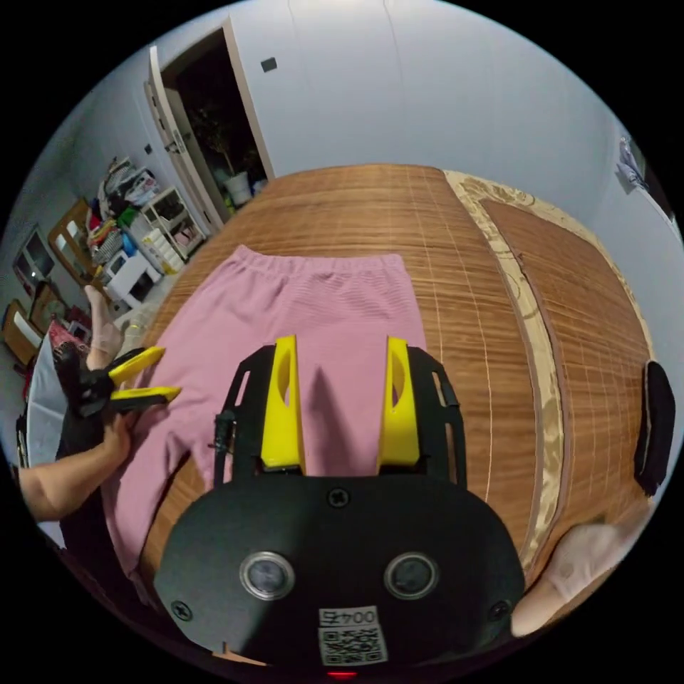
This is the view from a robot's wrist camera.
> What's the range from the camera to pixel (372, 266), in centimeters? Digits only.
33.0
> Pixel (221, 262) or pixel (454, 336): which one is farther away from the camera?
pixel (221, 262)
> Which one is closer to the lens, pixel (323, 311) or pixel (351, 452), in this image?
pixel (351, 452)
